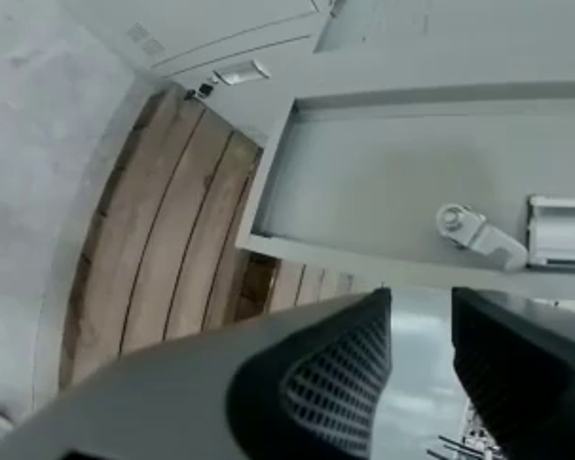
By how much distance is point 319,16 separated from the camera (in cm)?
26.0

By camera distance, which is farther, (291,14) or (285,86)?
(285,86)

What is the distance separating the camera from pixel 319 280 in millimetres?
815

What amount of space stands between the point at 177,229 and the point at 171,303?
0.144m

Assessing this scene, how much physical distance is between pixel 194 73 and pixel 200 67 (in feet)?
0.099

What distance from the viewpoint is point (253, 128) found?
621 mm

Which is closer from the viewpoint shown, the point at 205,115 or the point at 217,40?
the point at 217,40

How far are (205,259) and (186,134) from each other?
255 mm

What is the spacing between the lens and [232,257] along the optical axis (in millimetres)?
709

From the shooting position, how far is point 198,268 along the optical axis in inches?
25.74

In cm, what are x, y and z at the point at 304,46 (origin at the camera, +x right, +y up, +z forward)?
(0.6, 22.2, 31.9)

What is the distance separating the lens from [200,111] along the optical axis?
59.3 cm

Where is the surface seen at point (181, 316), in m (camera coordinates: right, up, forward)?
(-0.218, -0.175, 0.637)

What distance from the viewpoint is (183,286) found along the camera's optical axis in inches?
24.98

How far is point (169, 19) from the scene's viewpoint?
0.365 m

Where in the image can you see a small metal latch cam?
[465,225]

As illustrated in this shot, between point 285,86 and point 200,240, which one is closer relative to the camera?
point 285,86

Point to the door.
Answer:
(568, 162)

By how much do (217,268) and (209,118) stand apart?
0.315 m
